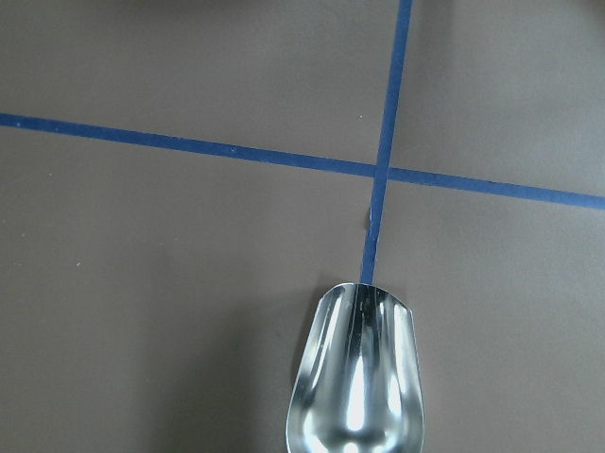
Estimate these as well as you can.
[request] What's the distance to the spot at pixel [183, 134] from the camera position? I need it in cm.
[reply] 34.2
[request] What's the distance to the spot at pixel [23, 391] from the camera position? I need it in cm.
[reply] 33.8
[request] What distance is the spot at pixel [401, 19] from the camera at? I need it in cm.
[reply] 34.5
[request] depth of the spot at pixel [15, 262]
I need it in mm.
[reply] 340
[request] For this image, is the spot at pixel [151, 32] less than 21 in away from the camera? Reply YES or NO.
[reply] YES
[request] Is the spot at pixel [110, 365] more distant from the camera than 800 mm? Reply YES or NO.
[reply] NO
